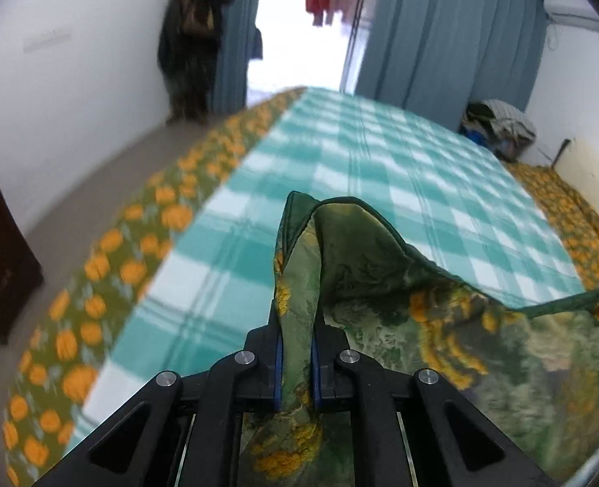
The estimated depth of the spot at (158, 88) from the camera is 169 centimetres.
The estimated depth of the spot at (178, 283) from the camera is 29 centimetres.
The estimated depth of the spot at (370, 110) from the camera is 114 centimetres.
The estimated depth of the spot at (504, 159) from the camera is 172 centimetres.
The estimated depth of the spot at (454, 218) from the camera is 53 centimetres.
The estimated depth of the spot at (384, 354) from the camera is 18 centimetres.
